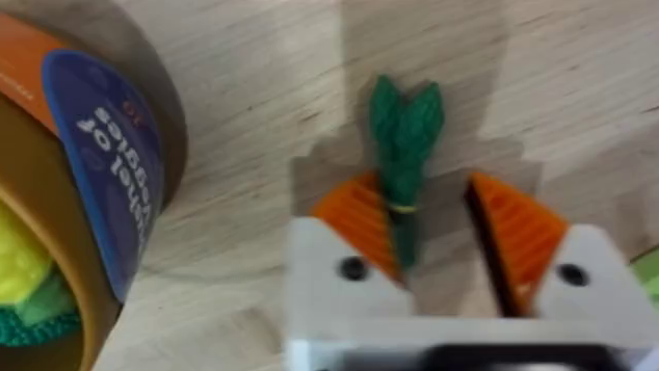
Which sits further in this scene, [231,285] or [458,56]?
[231,285]

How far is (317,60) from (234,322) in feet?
0.494

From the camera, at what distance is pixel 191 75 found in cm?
15.6

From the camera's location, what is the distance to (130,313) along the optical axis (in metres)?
0.209

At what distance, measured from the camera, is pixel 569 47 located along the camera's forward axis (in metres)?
0.159

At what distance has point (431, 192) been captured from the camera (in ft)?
0.598

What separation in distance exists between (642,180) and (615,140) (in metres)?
0.029

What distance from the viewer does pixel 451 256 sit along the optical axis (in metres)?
0.200

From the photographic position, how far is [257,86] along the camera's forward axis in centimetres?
15.9

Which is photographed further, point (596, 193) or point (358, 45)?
point (596, 193)

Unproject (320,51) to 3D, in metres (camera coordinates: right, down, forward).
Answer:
(-0.004, -0.054, 0.154)

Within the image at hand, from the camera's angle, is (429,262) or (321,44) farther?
(429,262)

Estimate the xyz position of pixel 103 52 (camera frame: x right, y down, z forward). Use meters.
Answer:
(-0.090, -0.053, 0.150)

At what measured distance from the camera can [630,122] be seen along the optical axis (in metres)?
0.175

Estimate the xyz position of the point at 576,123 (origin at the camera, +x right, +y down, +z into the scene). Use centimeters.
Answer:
(11.3, -2.9, 17.5)

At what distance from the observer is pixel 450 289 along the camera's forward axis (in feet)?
0.689

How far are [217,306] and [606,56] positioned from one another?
0.728 feet

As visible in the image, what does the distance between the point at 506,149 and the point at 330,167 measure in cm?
8.3

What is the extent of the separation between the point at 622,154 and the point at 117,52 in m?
0.230

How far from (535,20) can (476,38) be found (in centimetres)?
2.4

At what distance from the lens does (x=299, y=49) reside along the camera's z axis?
0.501 ft
